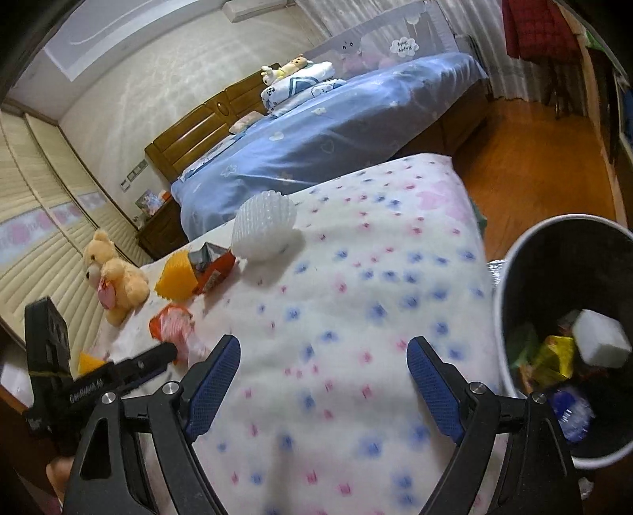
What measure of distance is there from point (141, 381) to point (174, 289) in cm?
17.7

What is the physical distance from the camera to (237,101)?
1.97m

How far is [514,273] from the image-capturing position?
143 mm

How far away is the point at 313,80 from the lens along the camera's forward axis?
1.31 metres

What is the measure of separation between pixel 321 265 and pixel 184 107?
2.62m

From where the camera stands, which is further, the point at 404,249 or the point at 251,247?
the point at 251,247

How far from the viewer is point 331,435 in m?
0.11

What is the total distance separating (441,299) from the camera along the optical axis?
0.13 metres

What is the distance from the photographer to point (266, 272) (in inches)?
9.62

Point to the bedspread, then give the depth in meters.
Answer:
[356, 277], 0.179 meters

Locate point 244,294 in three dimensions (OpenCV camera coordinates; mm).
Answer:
(-77, 23, 240)

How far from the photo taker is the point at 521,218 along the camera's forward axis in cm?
63.3

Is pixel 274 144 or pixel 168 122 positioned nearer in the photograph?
pixel 274 144

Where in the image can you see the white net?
(263, 226)

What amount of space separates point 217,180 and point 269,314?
1.570ft

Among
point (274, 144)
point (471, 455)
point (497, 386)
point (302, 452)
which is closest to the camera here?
point (471, 455)

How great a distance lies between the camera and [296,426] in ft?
0.41

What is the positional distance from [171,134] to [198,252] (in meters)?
2.35

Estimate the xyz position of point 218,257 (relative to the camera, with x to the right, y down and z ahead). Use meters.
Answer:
(-0.119, -0.017, 0.266)

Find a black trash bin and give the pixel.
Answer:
(562, 317)
